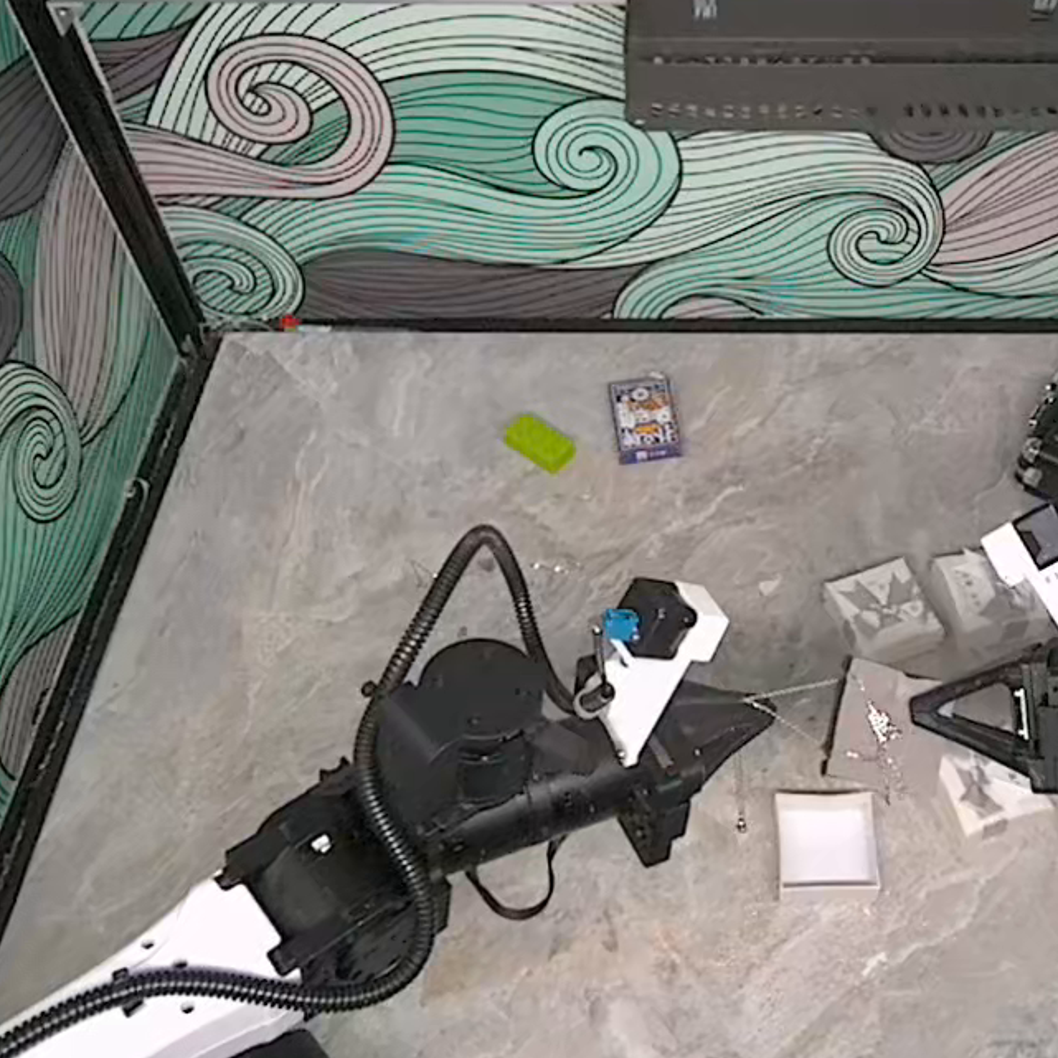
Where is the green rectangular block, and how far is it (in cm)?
(530, 434), 112.2 cm
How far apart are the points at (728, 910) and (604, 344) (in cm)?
57.9
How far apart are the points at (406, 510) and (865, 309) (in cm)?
52.1
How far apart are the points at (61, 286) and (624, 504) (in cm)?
52.8
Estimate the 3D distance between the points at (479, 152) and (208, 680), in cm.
52.4
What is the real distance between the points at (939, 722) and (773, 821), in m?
0.24
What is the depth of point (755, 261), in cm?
122.1
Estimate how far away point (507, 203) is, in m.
1.18
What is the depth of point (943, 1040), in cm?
80.8
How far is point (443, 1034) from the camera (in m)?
0.81
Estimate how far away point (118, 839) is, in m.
0.90
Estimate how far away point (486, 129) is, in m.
1.11
